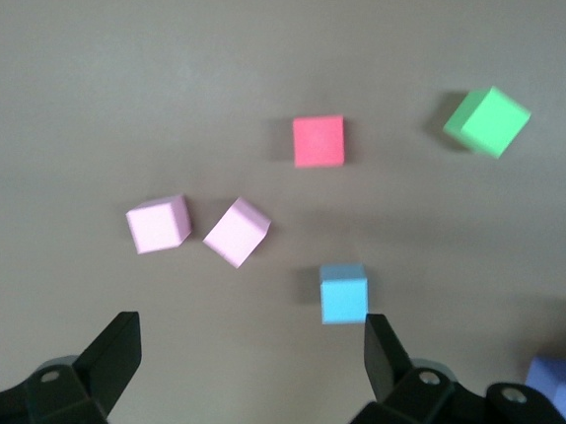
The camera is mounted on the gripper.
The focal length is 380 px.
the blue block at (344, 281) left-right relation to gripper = Right.
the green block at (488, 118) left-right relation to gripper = Right.
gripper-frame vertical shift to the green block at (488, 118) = Up 12.4 cm.
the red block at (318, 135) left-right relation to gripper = Right.
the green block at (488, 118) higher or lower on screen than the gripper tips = Higher.
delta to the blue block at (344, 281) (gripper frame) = Right 10.2 cm, down 9.0 cm, forward 34.6 cm.
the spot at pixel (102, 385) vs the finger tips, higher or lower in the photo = Lower.
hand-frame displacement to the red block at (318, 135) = Right 6.2 cm, up 10.4 cm, forward 32.8 cm.
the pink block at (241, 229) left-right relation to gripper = Left.
